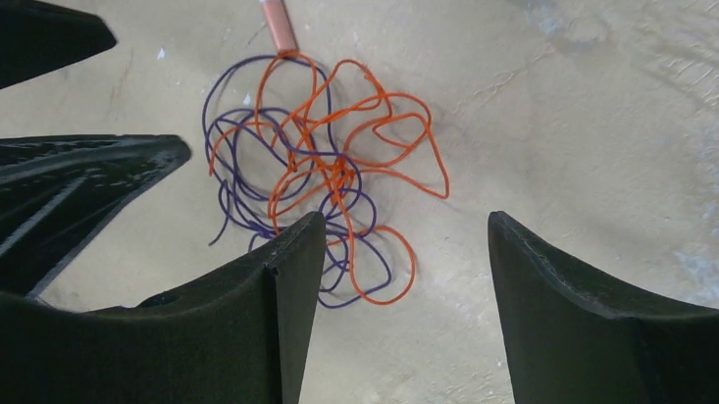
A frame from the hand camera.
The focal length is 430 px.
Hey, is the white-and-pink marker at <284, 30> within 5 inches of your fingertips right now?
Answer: No
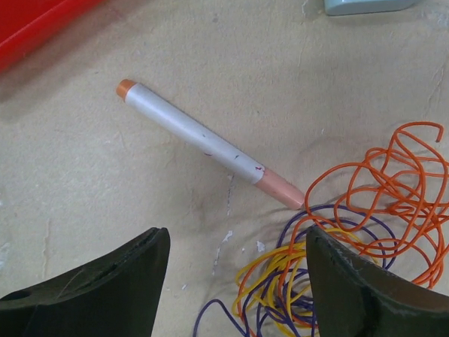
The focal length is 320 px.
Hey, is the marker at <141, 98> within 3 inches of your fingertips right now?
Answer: No
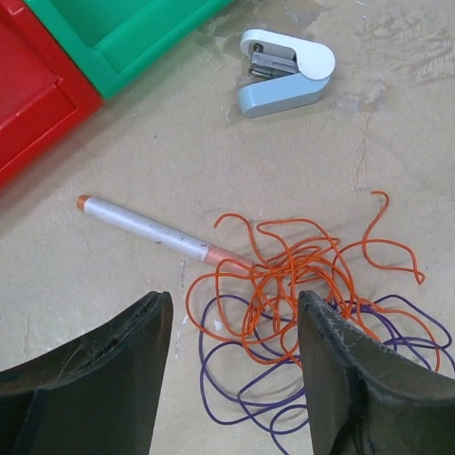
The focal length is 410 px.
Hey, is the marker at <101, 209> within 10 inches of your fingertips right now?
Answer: Yes
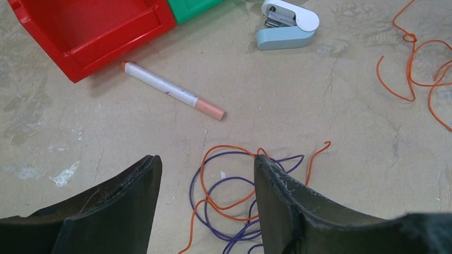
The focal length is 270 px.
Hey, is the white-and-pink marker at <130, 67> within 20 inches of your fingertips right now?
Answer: Yes
